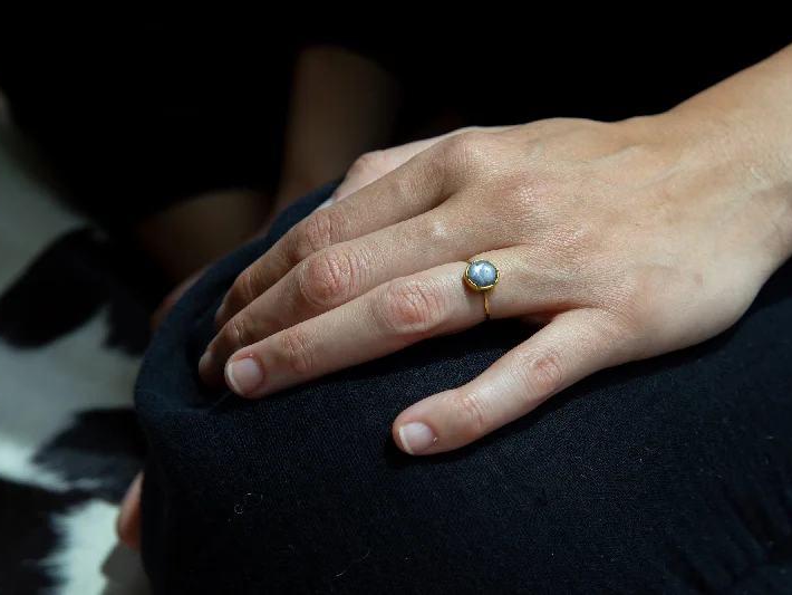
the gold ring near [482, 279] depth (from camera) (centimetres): 32
